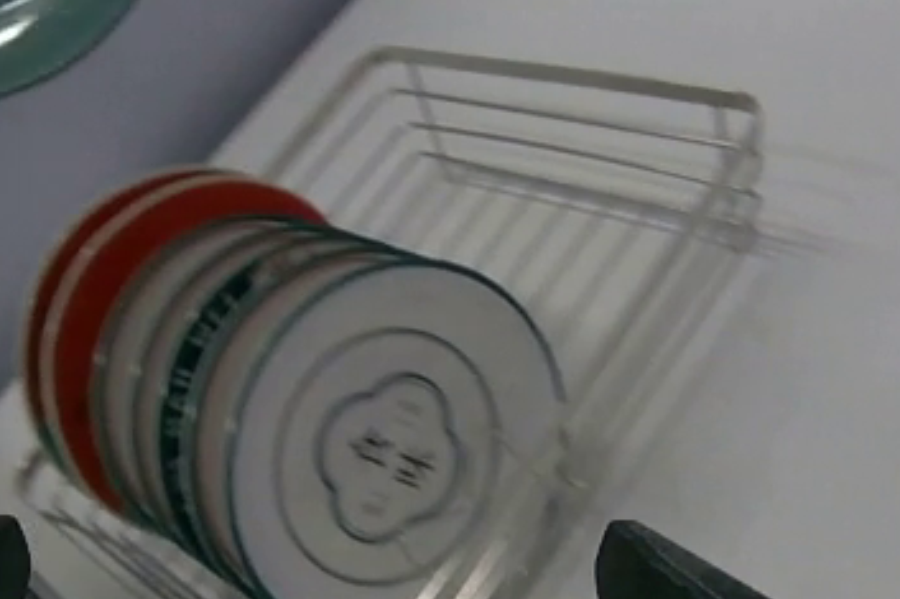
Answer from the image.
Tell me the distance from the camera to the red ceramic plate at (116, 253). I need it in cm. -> 52.5 centimeters
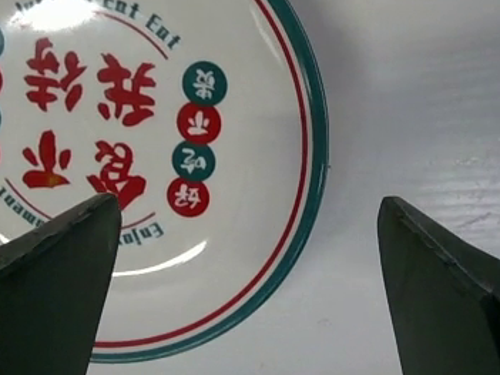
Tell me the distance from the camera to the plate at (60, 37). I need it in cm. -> 23.1 centimeters
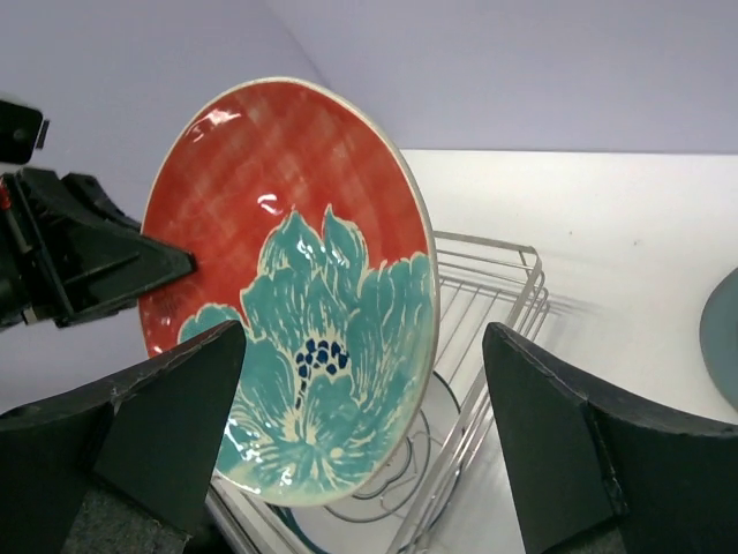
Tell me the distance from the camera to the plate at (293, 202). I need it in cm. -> 23.3 centimeters
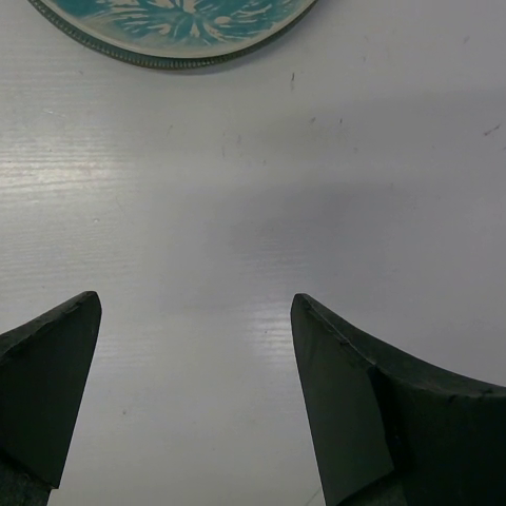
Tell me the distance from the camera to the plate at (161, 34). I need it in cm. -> 22.8 centimeters
